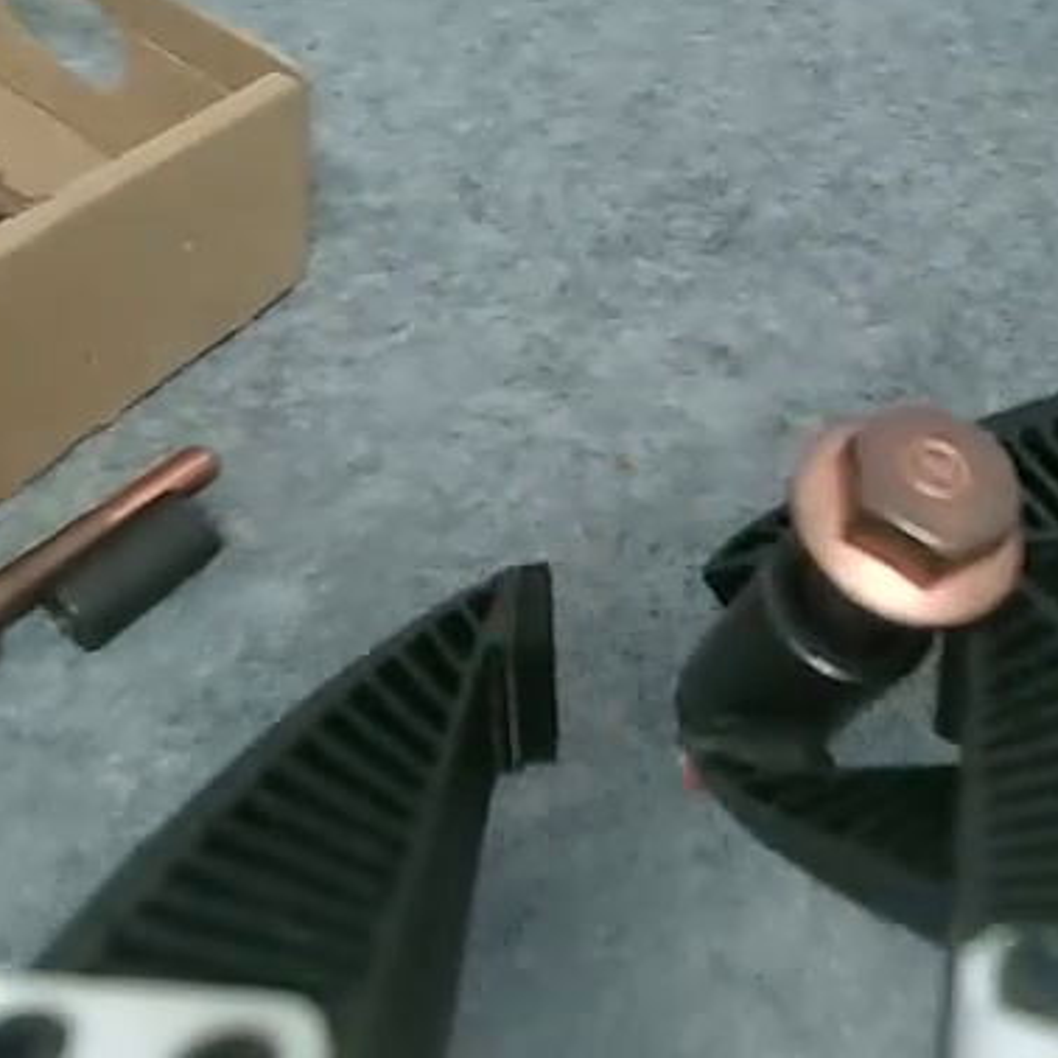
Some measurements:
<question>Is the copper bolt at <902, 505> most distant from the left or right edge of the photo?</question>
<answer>Left.</answer>
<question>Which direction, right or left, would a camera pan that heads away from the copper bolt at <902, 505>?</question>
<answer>Left.</answer>
